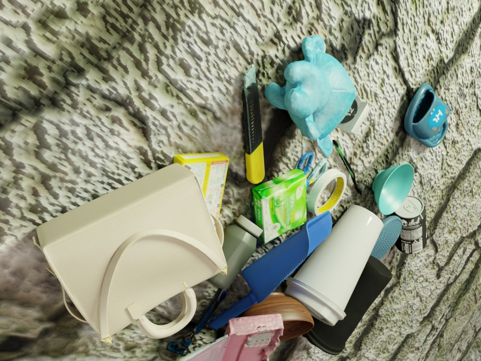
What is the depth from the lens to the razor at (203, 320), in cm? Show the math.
Edge pixels: (221, 288), (173, 352)
Real size across the view: about 13.3 cm
Size in the image = sqrt((221 - 173)^2 + (352 - 288)^2) = 80 px
Focal length: about 460 px
Distance = focal length * real size / size in the image = 460 * 13.3 / 80 = 76.5 cm
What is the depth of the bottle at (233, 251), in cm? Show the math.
Edge pixels: (251, 221), (210, 283)
Real size across the view: about 11.5 cm
Size in the image = sqrt((251 - 210)^2 + (283 - 221)^2) = 74 px
Distance = focal length * real size / size in the image = 460 * 11.5 / 74 = 71.5 cm
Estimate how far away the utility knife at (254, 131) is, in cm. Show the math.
Edge pixels: (248, 68), (256, 184)
Real size across the view: about 16.7 cm
Size in the image = sqrt((256 - 248)^2 + (184 - 68)^2) = 116 px
Distance = focal length * real size / size in the image = 460 * 16.7 / 116 = 66.2 cm
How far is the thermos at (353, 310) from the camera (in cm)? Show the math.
Edge pixels: (378, 259), (318, 347)
Real size across the view: about 22.8 cm
Size in the image = sqrt((378 - 318)^2 + (347 - 259)^2) = 107 px
Distance = focal length * real size / size in the image = 460 * 22.8 / 107 = 98.0 cm
